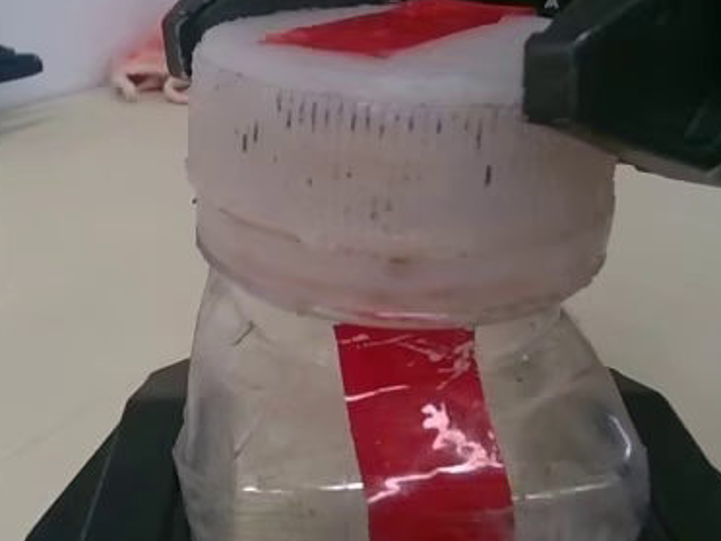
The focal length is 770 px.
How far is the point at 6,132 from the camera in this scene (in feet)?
2.005

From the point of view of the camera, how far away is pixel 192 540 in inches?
2.44

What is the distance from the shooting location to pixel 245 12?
2.99 inches

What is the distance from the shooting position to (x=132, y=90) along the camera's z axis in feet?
2.307

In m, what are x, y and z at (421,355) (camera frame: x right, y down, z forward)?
(0.005, 0.007, 0.062)

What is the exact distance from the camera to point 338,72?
57mm

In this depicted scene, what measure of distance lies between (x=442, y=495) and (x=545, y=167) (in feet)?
0.085

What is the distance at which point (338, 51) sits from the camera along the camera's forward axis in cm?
6.1

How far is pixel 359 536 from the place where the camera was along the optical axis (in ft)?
0.188

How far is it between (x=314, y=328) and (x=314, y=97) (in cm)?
1.8

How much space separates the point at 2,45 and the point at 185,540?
0.688 m

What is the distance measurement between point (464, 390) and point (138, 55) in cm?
73.2

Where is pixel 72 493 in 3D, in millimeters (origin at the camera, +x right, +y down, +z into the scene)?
(-26, 20, 66)

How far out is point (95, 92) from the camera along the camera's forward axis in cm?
73.5

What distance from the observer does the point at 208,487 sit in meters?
0.061

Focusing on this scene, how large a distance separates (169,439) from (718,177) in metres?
0.054

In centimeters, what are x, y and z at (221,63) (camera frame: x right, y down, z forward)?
(-1.1, -1.6, 6.1)
